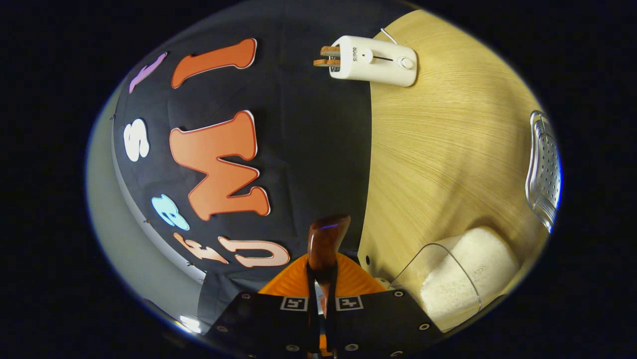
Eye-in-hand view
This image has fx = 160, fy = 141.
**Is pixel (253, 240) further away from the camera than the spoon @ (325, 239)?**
yes

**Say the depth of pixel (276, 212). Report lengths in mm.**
570 millimeters

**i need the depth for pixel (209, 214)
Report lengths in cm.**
51.6 centimeters

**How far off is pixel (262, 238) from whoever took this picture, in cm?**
61.6 centimeters

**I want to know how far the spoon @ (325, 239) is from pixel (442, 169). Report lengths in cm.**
32.0 centimeters

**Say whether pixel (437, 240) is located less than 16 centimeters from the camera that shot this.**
no

